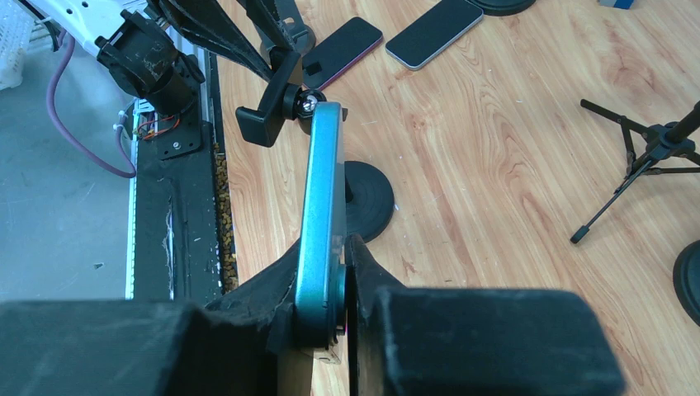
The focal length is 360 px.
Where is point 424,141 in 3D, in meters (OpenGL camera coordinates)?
(0.103, 0.072, -0.468)

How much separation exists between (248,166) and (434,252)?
279 mm

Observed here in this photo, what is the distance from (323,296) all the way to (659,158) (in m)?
0.404

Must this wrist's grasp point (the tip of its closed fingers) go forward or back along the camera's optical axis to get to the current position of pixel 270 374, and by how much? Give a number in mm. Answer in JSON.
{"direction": "back", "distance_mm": 90}

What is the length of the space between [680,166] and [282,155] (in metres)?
0.479

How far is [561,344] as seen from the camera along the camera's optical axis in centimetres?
3.1

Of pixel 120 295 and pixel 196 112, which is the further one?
pixel 196 112

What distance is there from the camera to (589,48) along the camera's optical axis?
0.482 metres

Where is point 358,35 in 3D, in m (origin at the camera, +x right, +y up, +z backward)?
(0.019, 0.252, -0.555)

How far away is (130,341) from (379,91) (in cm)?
51.5

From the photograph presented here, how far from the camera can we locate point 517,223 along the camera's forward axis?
40.4 centimetres

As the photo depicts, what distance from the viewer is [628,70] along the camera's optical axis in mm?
458

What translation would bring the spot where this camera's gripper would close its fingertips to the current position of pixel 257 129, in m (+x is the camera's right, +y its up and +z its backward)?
(-0.057, 0.065, -0.101)

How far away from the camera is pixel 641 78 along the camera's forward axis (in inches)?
17.72

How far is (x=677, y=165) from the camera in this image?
0.398 meters

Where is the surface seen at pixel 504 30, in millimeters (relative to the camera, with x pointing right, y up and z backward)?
(234, 245, -520)

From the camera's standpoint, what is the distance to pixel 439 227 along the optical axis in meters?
0.418

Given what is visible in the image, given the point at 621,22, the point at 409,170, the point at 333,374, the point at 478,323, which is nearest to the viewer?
the point at 478,323

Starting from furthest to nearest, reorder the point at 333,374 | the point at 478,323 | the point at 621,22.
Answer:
the point at 621,22, the point at 333,374, the point at 478,323

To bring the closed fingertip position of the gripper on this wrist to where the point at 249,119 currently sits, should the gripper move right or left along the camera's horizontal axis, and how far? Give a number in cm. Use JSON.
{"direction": "left", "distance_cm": 6.2}

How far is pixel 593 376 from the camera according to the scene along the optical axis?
2.9cm

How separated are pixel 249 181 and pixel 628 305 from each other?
0.458 meters

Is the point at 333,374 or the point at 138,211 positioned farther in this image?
the point at 138,211

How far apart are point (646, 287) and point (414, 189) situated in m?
0.257

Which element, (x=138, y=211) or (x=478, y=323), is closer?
(x=478, y=323)

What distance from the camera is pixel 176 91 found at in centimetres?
51.7

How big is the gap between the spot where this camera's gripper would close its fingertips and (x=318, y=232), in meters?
0.063
